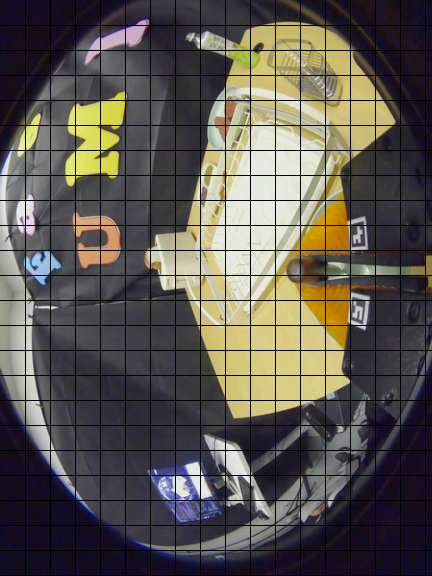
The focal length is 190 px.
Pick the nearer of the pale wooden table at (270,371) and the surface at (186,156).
The pale wooden table at (270,371) is the nearer one.
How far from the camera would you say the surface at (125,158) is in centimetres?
I'd estimate 55.2 cm.
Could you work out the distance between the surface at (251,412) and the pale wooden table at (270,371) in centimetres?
Roughly 22.9 cm.
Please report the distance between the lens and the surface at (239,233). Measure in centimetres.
It's about 43.2 cm away.
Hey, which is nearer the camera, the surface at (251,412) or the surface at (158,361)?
That would be the surface at (251,412).
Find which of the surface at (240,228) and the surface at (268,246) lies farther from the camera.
I'd go with the surface at (240,228).
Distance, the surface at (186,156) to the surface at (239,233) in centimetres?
Best guess: 51.3 cm.
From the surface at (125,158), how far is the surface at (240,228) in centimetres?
About 62.5 cm, straight-line.
